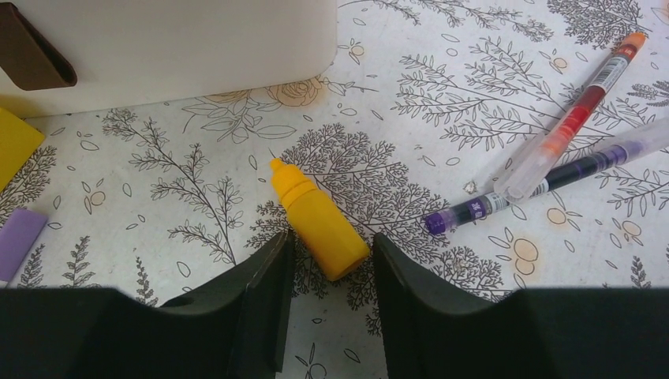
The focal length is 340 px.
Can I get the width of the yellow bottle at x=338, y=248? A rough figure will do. 20mm
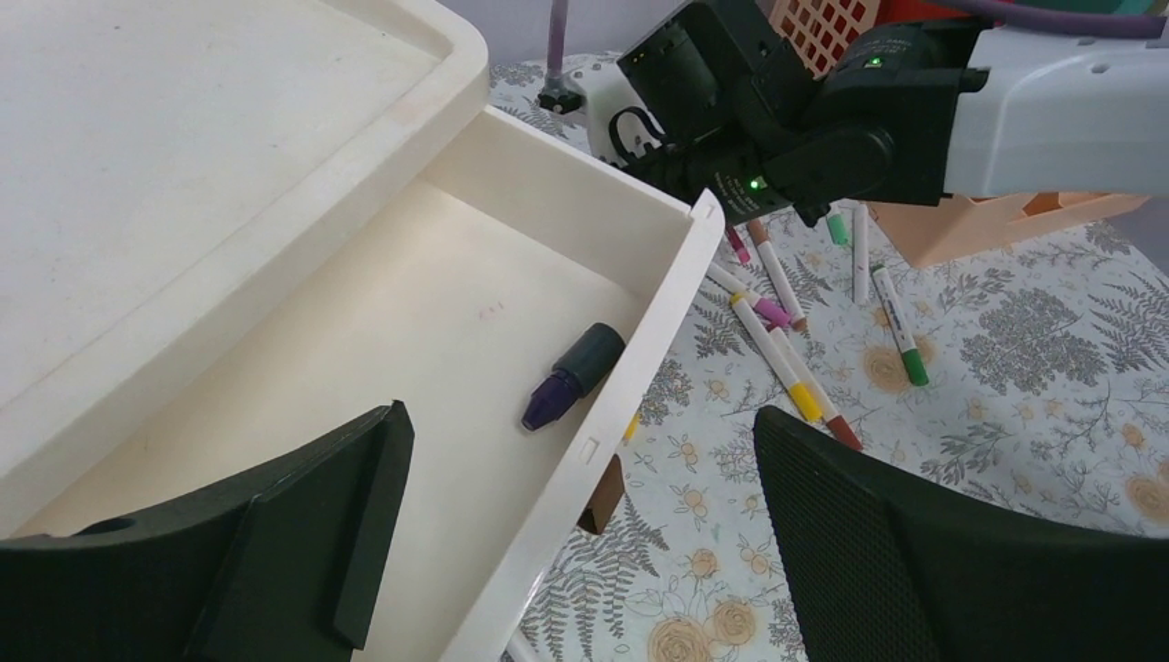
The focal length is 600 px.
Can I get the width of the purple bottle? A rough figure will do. 20mm
